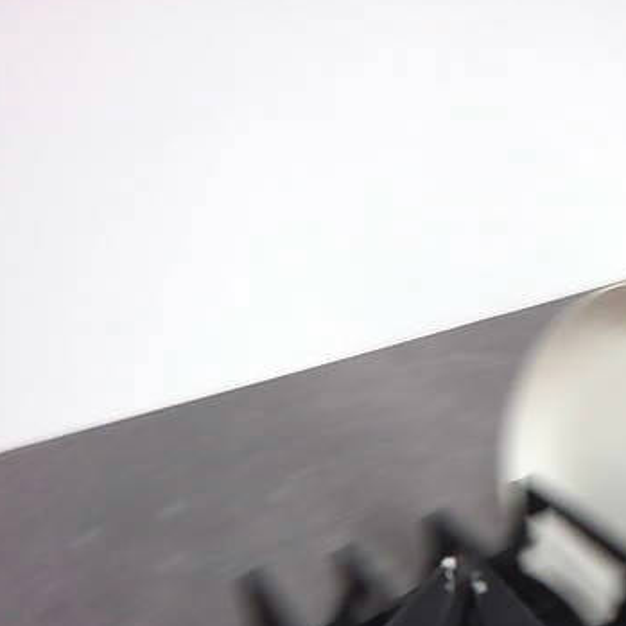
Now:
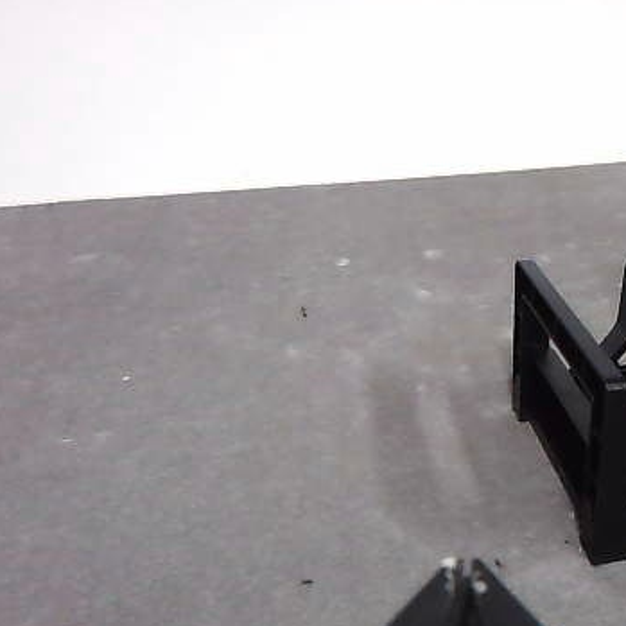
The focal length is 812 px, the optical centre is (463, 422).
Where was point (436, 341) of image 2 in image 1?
[185, 624]
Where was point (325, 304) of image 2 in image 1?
[70, 600]
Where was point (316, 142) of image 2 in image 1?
[38, 399]
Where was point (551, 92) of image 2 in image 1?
[263, 314]
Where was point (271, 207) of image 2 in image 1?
[0, 478]
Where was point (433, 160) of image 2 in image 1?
[162, 391]
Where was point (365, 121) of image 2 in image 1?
[85, 371]
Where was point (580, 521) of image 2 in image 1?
out of view
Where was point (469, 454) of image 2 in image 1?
out of view
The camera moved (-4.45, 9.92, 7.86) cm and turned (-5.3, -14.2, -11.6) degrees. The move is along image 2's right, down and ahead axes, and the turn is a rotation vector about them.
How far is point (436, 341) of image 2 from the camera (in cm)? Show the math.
Same point in image 1: (185, 624)
Lens distortion: small
With the camera's turn undone = (185, 624) rotated by (5.3, 14.2, 11.6) degrees = (373, 501)
Parallax in y = 501 - 341 = 160 px
Pixels from centre = 501 - 422 = 79 px
Depth = (focal length * move down - pixels from centre * move ahead) / parallax = (812 * 9.92 - 79 * 7.86) / 160 = (8055.04 - 620.94) / 160 = 7434.1 / 160 = 46.5 cm
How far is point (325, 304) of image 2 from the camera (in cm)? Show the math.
Same point in image 1: (70, 600)
Lens distortion: small
With the camera's turn undone = (70, 600) rotated by (5.3, 14.2, 11.6) degrees = (281, 456)
Parallax in y = 456 - 304 = 152 px
Pixels from centre = 456 - 422 = 34 px
Depth = (focal length * move down - pixels from centre * move ahead) / parallax = (812 * 9.92 - 34 * 7.86) / 152 = (8055.04 - 267.24) / 152 = 7787.8 / 152 = 51.2 cm
